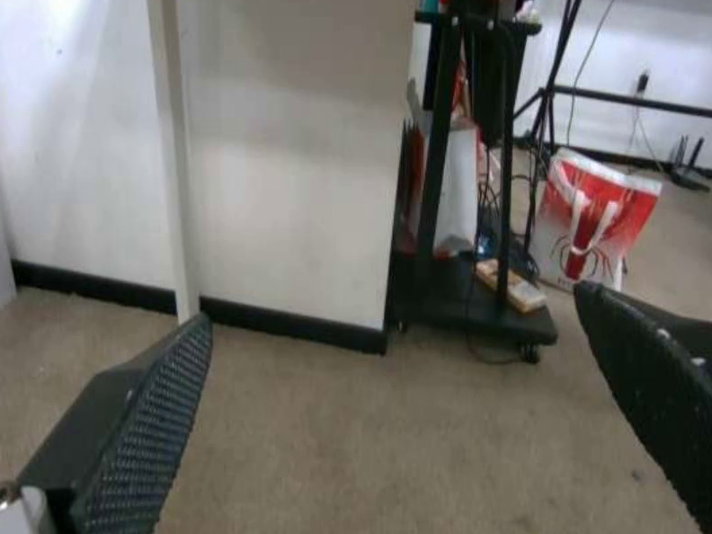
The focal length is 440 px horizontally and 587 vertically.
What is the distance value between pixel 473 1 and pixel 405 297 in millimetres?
511

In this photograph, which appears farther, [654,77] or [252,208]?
[654,77]

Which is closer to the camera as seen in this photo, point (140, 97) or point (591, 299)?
point (591, 299)

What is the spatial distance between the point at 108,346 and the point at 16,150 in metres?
0.38

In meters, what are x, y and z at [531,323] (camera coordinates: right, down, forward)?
(0.423, 0.103, 1.053)

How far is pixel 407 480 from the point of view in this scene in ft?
2.49

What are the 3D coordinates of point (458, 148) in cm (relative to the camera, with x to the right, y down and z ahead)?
(25.1, -21.5, 108.1)

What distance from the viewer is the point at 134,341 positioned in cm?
95.8

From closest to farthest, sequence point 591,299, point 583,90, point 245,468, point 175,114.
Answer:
point 591,299
point 245,468
point 175,114
point 583,90

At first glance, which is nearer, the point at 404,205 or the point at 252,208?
the point at 252,208

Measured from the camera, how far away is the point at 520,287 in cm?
113.9

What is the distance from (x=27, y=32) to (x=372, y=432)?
896 mm

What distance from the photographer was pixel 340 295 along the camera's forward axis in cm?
98.5

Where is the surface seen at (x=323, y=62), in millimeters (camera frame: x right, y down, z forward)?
(-60, -285, 824)

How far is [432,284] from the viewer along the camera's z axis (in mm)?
1134

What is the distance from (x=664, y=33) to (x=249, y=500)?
9.976ft

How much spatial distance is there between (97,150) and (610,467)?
114.7 cm

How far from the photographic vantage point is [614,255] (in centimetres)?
127.6

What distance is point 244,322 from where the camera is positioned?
1020 mm

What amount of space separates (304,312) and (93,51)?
0.58 metres

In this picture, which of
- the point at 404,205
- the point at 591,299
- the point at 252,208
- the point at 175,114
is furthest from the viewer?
the point at 404,205

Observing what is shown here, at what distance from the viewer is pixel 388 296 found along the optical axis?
3.387 feet

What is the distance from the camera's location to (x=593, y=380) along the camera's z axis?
1043mm
